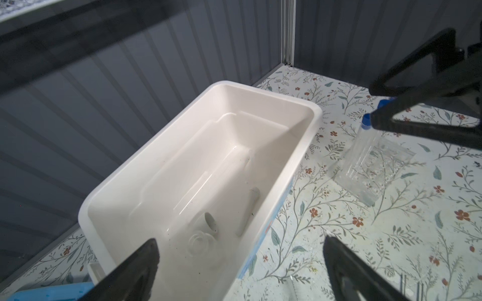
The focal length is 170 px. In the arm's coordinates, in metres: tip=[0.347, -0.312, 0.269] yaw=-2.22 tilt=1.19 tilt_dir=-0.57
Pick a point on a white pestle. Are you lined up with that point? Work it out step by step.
White pestle: pixel (253, 197)
Spot straight below the gripper: (270, 288)
Error right in the picture ≈ -0.018 m
Error up in the picture ≈ 0.153 m
Picture right, in the arm's axes = (cos(yaw), sin(yaw)) = (cos(-2.22), sin(-2.22)) = (-0.605, -0.797)
Picture up, in the arm's axes = (-sin(yaw), cos(yaw)) = (0.797, -0.605)
Move = error right × picture right + error up × picture up = -0.018 × (-0.605, -0.797) + 0.153 × (0.797, -0.605) = (0.133, -0.078) m
New position = tip + move = (0.347, -0.312) + (0.133, -0.078) = (0.480, -0.390) m
Distance to move = √(0.133² + (-0.078)²) = 0.154 m
Lined up (within 0.02 m)? 0.154 ≥ 0.02, so no
